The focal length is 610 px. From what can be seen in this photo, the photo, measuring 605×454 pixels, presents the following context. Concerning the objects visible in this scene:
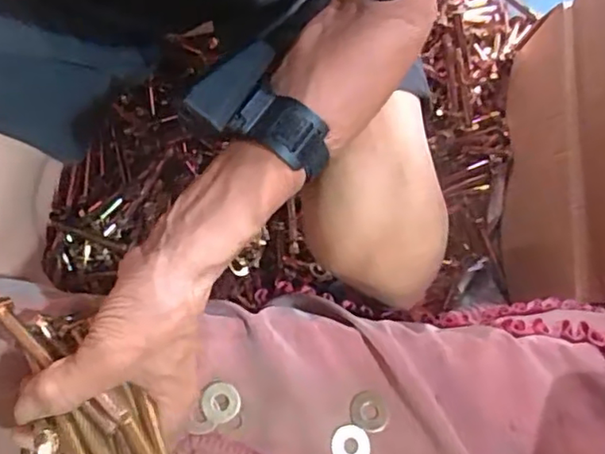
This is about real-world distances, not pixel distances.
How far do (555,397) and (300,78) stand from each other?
0.889 ft

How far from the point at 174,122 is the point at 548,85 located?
0.470 meters

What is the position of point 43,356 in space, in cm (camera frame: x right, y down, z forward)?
(-14.8, 7.4, 34.8)

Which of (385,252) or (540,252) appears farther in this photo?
(540,252)

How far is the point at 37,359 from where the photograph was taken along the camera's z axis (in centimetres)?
34.9

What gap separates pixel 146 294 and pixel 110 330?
0.085 feet

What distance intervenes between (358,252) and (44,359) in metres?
0.203

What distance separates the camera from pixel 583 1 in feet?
2.229

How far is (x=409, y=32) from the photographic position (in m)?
0.383

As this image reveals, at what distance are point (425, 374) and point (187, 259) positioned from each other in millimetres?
177

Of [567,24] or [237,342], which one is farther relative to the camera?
[567,24]

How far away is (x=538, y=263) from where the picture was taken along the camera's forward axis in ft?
2.569

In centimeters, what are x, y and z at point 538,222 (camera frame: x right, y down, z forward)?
(29.9, -0.6, 78.2)

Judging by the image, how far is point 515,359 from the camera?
41.5 cm

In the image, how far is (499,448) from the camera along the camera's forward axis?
39.5 cm

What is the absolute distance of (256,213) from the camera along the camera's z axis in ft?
1.178

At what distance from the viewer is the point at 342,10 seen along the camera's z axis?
393mm

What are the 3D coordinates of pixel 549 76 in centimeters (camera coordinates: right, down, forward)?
(31.2, -19.1, 77.4)

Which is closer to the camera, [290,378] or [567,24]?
[290,378]

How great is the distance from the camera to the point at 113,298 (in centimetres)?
33.2

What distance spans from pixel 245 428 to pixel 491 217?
0.583 metres

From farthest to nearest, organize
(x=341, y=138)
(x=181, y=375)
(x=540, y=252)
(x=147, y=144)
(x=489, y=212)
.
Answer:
(x=489, y=212) → (x=540, y=252) → (x=147, y=144) → (x=341, y=138) → (x=181, y=375)

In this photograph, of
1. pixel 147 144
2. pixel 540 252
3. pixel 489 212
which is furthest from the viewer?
pixel 489 212
